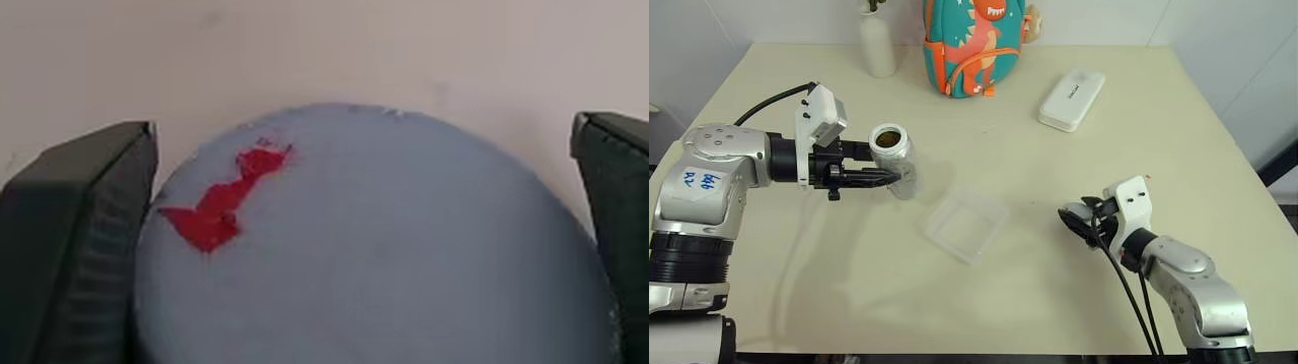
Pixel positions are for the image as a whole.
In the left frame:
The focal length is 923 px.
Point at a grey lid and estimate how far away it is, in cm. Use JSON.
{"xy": [369, 354], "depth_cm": 7.8}
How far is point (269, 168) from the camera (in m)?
0.09
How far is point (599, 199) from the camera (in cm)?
9.4
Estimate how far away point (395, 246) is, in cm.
8.8
